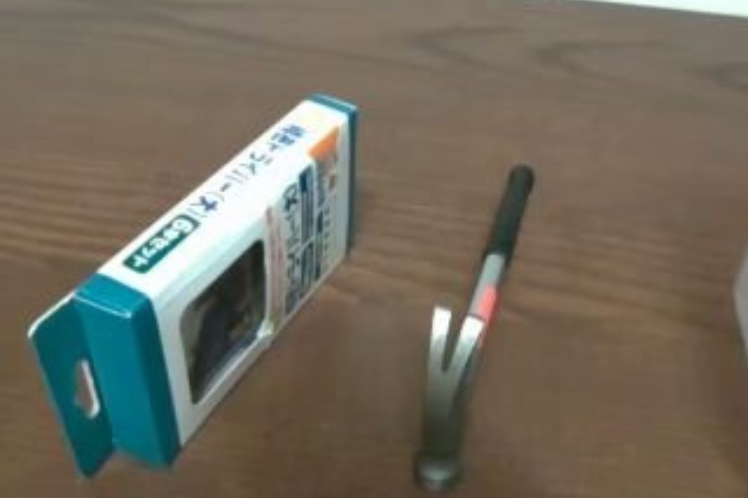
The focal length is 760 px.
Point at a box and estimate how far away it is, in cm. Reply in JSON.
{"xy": [148, 342], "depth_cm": 22.4}
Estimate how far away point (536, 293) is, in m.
0.342
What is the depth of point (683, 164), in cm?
42.8
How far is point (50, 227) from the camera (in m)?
0.354
